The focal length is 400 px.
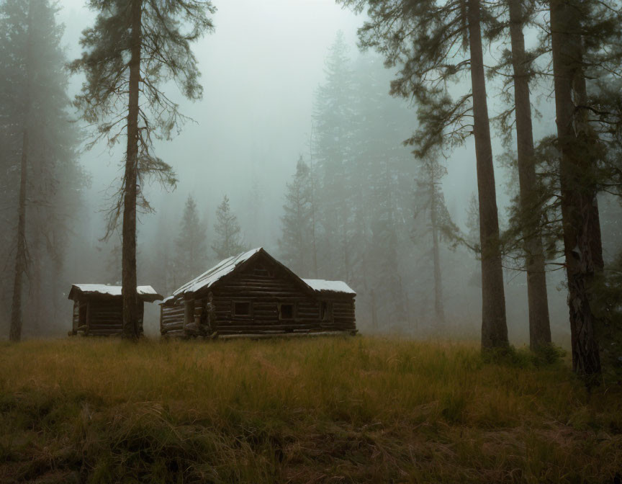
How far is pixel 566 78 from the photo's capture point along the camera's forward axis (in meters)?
8.19

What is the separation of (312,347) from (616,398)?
27.4 feet

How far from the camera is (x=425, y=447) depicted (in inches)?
195

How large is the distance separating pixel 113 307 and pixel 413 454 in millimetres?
23925

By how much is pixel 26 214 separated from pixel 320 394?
104 feet

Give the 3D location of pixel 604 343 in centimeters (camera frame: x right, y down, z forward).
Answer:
(554, 191, 752)

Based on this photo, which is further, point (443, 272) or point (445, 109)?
point (443, 272)

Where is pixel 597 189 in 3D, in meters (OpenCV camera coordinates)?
(5.35, -0.99, 7.45)

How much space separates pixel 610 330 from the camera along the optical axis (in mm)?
7309

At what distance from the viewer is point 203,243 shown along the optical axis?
6944 cm

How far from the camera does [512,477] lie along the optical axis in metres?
4.28

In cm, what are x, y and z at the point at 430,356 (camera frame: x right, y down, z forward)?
(303, 290, 1009)

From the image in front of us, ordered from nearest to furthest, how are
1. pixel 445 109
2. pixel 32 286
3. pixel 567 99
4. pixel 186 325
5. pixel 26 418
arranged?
pixel 26 418 < pixel 567 99 < pixel 445 109 < pixel 186 325 < pixel 32 286

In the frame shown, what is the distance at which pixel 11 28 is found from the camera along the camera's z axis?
28.9m

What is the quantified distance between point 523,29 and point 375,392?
13538 millimetres

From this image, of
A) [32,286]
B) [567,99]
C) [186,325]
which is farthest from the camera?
[32,286]

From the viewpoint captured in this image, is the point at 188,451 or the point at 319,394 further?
the point at 319,394

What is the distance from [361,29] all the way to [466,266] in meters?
46.6

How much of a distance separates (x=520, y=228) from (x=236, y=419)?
22.2 feet

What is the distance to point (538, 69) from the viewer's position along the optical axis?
1200 cm

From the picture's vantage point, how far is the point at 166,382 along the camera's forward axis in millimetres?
6840

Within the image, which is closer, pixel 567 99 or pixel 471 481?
pixel 471 481

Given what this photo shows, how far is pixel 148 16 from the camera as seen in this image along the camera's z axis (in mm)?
15656
